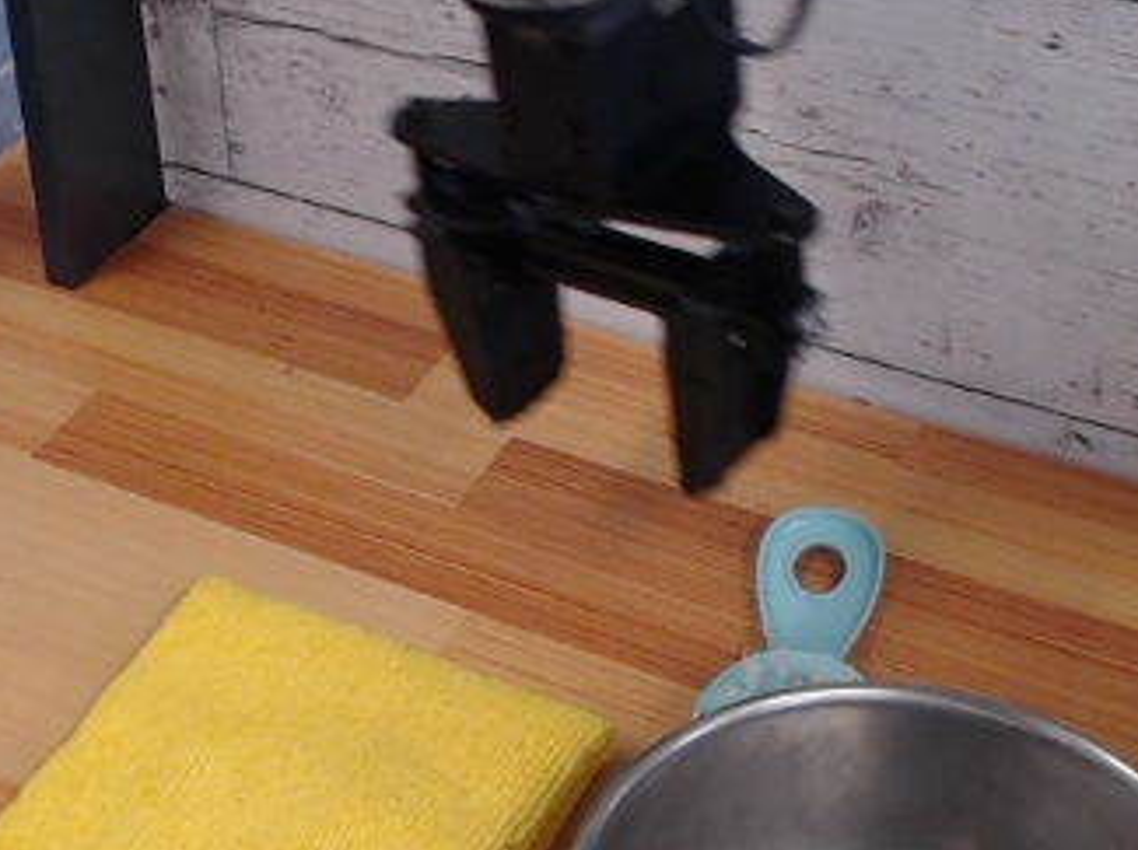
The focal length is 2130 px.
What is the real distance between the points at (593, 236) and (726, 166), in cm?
3.4
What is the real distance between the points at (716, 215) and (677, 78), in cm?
3.0
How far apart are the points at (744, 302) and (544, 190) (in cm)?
4.5
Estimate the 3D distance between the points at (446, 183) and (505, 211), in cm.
1.4
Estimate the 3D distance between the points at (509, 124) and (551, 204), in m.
0.02
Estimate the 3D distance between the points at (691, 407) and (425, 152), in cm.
8.1
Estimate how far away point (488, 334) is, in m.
0.46
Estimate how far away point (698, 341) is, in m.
0.41
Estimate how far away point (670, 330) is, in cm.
41.4
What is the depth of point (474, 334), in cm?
45.8
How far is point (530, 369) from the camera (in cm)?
47.6
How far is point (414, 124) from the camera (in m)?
0.44
